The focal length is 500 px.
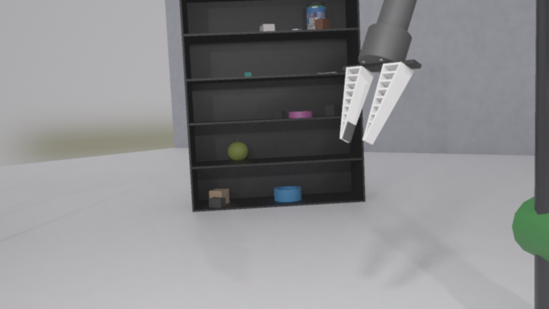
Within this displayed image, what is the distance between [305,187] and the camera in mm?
2162

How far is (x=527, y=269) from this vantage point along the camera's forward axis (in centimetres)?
110.2

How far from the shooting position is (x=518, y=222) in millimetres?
750

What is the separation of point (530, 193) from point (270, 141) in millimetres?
1055

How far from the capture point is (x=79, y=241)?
1.54 metres

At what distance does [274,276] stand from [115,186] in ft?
6.08

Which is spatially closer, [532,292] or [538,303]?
[538,303]

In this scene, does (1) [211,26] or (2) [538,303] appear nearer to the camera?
(2) [538,303]

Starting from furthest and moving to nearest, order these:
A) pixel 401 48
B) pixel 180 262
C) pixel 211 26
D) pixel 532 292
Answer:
pixel 211 26, pixel 180 262, pixel 532 292, pixel 401 48

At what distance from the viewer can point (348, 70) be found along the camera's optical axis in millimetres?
739

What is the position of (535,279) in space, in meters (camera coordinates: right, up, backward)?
(0.377, -0.181, -0.729)

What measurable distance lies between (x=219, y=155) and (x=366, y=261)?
1.05 metres

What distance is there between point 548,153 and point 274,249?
80.4 centimetres

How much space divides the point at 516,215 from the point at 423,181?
170.3 centimetres

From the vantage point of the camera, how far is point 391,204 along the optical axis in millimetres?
1892

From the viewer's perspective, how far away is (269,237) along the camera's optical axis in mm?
1484

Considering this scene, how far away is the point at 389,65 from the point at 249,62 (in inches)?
58.10

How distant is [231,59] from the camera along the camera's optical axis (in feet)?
6.88

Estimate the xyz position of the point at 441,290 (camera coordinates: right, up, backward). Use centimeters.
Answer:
(33.1, -27.0, -100.0)

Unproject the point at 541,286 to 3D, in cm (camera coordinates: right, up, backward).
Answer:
(37.8, -18.6, -71.4)

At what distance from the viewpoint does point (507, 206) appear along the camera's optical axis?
1.75 meters

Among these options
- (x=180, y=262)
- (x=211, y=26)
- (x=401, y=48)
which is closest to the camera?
(x=401, y=48)

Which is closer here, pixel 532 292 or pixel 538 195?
pixel 538 195
